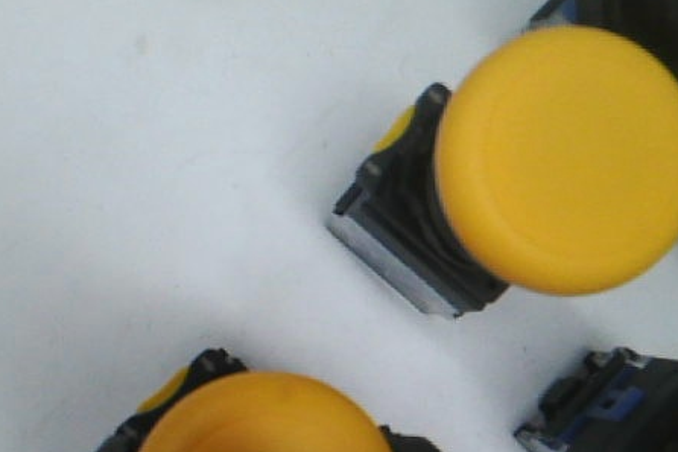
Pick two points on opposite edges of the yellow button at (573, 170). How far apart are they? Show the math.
Physical size ~ 3.8 cm
Edge pixels: (510, 42), (628, 279)
Size in the image = sqrt((628 - 510)**2 + (279 - 42)**2) = 265 px
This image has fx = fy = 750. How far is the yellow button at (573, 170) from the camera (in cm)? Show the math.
Distance from the camera = focal length * physical size / size in the image = 750 * 3.8 / 265 = 10.8 cm
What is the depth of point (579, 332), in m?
0.19
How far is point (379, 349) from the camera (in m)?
0.18
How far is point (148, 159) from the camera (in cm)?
17.5
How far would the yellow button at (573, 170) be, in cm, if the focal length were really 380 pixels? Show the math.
Distance from the camera = focal length * physical size / size in the image = 380 * 3.8 / 265 = 5.4 cm
